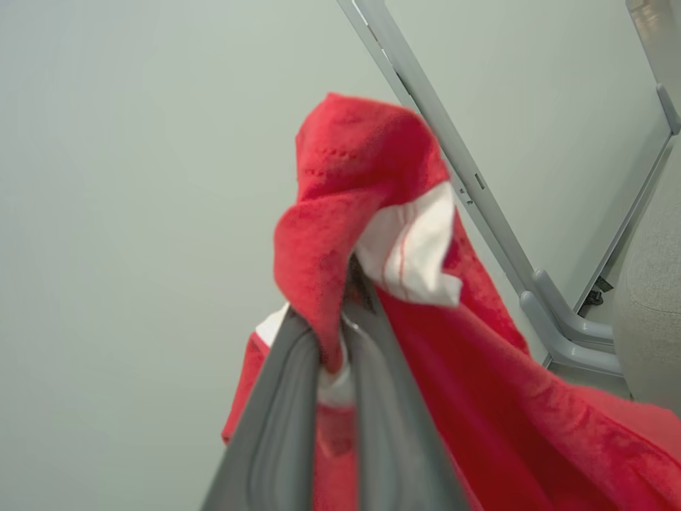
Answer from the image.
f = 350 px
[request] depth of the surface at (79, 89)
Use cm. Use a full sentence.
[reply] The surface at (79, 89) sits 31.8 cm from the camera.
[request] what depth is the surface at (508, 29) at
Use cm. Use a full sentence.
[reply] In camera coordinates, the surface at (508, 29) has a depth of 67.7 cm.
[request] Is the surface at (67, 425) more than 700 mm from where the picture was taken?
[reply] no
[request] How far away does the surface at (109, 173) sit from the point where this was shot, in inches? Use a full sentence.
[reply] Measured from the camera, the surface at (109, 173) is 13.0 in away.
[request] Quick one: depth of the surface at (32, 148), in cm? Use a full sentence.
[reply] The camera is separated from the surface at (32, 148) by 29.9 cm.
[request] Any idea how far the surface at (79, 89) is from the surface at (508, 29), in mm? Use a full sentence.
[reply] As the crow flies, the surface at (79, 89) to the surface at (508, 29) is 748 mm.
